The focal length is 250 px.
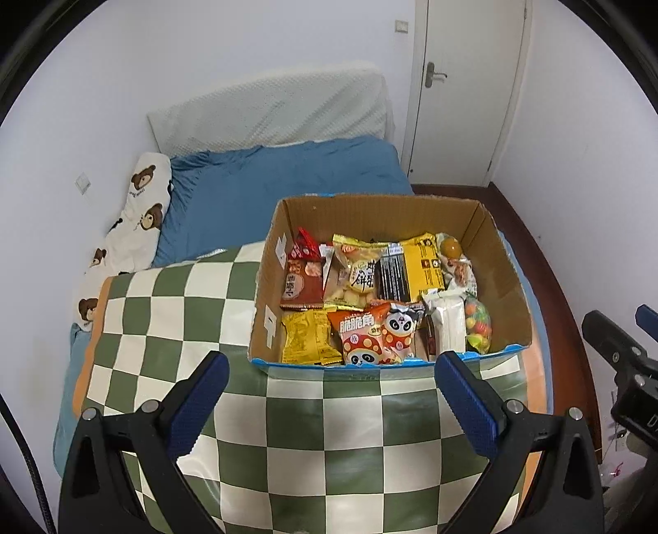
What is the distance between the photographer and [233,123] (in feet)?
4.066

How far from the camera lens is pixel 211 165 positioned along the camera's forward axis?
1.264 metres

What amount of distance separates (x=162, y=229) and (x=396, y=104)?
1.537m

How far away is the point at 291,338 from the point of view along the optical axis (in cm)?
33.3

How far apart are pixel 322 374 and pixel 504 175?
7.145 feet

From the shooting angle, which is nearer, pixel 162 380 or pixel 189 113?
pixel 162 380

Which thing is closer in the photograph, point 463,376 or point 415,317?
point 463,376

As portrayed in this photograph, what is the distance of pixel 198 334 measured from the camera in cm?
34.5

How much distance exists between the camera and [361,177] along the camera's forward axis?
1.121 metres

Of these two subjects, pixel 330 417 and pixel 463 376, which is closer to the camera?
pixel 463 376

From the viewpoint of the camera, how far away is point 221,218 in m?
1.017

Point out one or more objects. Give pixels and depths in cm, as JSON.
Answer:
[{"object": "open cardboard box", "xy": [506, 265], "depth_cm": 29.4}, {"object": "green-and-white checkered cloth", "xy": [313, 444], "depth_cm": 27.2}, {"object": "panda bag", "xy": [378, 337], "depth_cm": 28.0}, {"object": "white padded headboard", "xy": [272, 107], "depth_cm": 120.3}, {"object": "red packet", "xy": [300, 275], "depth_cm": 37.6}, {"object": "yellow packet", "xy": [306, 337], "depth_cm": 31.8}]

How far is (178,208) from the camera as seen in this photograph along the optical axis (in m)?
1.066

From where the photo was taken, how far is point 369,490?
0.236 metres

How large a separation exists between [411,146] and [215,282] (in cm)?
170.4

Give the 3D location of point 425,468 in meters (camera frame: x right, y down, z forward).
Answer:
(0.130, 0.256, 0.243)

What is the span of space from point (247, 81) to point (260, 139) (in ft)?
1.290

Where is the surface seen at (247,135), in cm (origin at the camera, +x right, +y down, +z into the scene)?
(-50.1, -87.1, 131.6)
